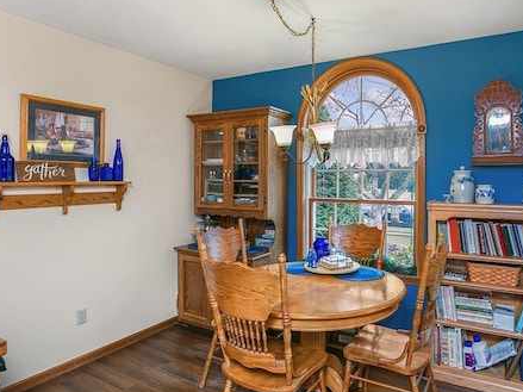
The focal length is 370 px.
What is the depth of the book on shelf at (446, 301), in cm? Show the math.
Edges: (447, 285), (447, 320)
Physical span: about 26.2 cm
Span in the image = 320 - 285 = 35 px
Depth = focal length * physical span / span in the image = 370 * 26.2 / 35 = 277.0 cm
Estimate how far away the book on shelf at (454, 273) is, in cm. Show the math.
Edges: (443, 273), (467, 273)
Physical span: about 18.5 cm
Span in the image = 467 - 443 = 24 px
Depth = focal length * physical span / span in the image = 370 * 18.5 / 24 = 285.2 cm
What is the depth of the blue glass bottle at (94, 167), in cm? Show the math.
Edges: (93, 156), (93, 181)
Physical span: about 20.3 cm
Span in the image = 181 - 156 = 25 px
Depth = focal length * physical span / span in the image = 370 * 20.3 / 25 = 300.4 cm
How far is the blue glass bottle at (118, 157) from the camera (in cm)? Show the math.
Edges: (118, 138), (118, 181)
Physical span: about 36.4 cm
Span in the image = 181 - 138 = 43 px
Depth = focal length * physical span / span in the image = 370 * 36.4 / 43 = 313.2 cm
